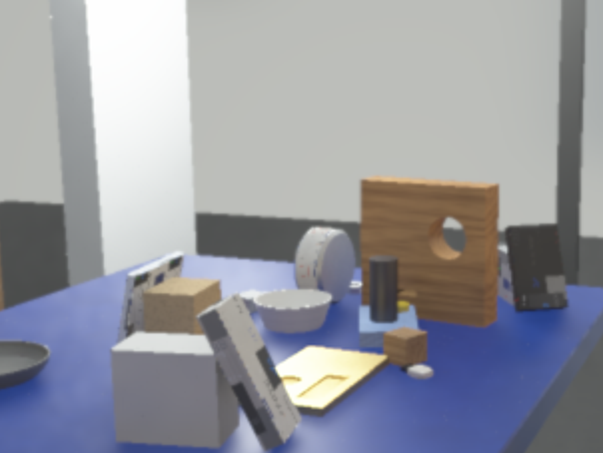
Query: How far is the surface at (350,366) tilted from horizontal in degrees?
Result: roughly 1°
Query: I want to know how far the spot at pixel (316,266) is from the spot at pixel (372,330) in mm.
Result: roughly 146 mm
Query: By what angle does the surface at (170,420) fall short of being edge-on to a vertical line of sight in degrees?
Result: roughly 0°
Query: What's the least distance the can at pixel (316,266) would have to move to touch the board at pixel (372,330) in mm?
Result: roughly 57 mm
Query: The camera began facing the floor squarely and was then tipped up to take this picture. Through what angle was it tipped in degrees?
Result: roughly 80°
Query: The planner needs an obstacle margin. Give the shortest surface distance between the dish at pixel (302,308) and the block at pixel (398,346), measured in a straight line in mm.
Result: roughly 118 mm
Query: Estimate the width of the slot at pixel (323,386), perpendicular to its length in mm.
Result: roughly 22 mm
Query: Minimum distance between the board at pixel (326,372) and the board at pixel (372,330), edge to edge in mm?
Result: roughly 41 mm
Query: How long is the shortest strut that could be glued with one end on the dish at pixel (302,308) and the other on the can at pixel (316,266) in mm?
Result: roughly 13 mm
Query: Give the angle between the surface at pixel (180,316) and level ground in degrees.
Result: roughly 90°
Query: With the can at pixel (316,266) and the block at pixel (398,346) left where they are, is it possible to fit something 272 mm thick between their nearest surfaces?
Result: no
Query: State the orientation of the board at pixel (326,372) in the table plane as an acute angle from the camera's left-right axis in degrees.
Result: roughly 63°
